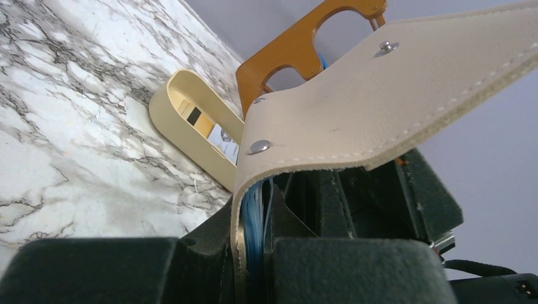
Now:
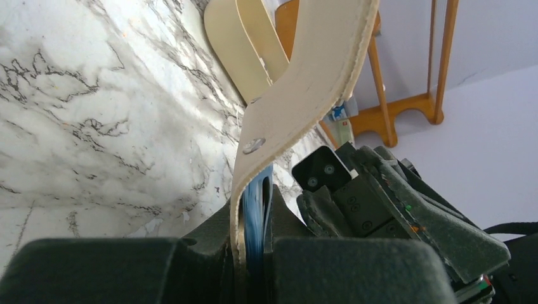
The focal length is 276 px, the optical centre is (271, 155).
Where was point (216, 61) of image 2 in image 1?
[167, 142]
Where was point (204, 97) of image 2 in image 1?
[155, 178]
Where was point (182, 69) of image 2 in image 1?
[129, 162]
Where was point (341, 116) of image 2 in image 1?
hidden
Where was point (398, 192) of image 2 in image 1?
moved
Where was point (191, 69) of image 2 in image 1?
[139, 158]
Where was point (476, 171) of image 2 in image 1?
[474, 172]
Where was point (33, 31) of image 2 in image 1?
out of view
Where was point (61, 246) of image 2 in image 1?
on the gripper
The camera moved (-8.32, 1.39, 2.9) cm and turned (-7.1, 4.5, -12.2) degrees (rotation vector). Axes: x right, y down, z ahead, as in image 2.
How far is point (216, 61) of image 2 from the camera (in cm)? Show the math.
Match in image 1: (167, 142)
Lens distortion: small
Corrected for the turn = (167, 142) rotated by (7.1, -4.5, 12.2) degrees = (148, 81)
Shift in x = 148 - 216 = -68 px
Pixels from centre = 148 - 271 = -123 px
Depth = (focal length × move right - pixels from centre × move ahead) / shift = (276 × (-8.32) - (-123) × 2.9) / (-68) = (-2296.32 - (-356.7)) / (-68) = -1939.62 / (-68) = 28.5 cm
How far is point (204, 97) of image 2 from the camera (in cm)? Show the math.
Match in image 1: (155, 178)
Lens distortion: small
Corrected for the turn = (155, 178) rotated by (7.1, -4.5, 12.2) degrees = (130, 116)
Shift in x = 130 - 204 = -74 px
Pixels from centre = 130 - 271 = -141 px
Depth = (focal length × move right - pixels from centre × move ahead) / shift = (276 × (-8.32) - (-141) × 2.9) / (-74) = (-2296.32 - (-408.9)) / (-74) = -1887.42 / (-74) = 25.5 cm
